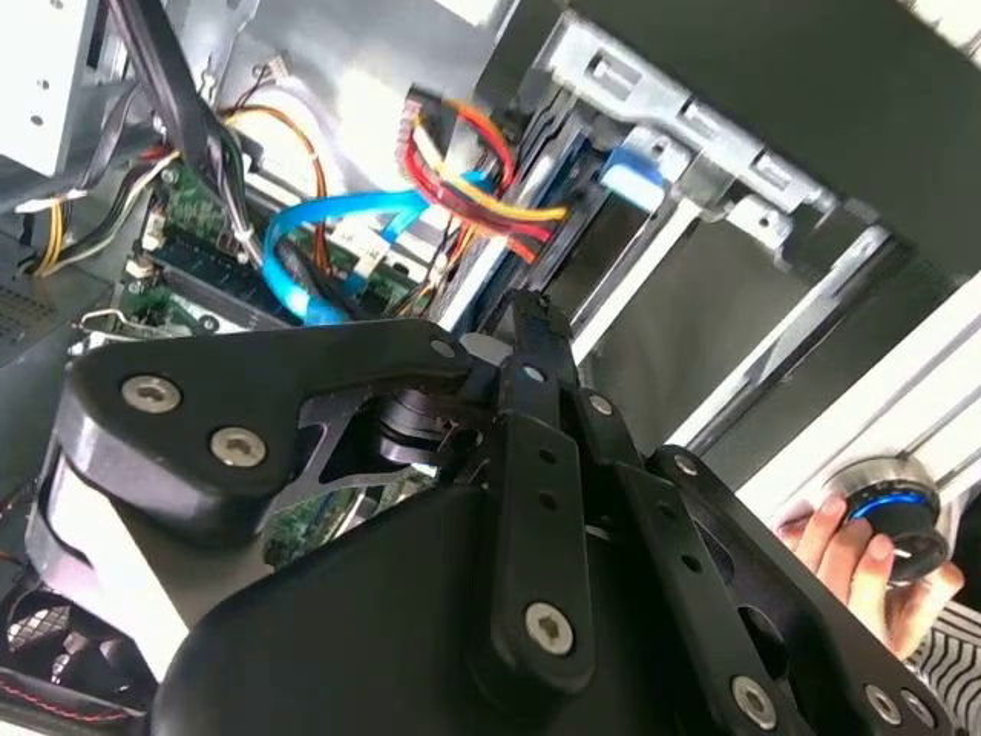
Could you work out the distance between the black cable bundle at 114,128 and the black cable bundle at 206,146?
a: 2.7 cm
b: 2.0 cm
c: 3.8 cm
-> c
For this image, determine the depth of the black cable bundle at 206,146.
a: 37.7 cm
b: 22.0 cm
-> b
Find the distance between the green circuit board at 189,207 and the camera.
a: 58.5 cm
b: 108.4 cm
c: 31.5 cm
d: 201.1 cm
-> c
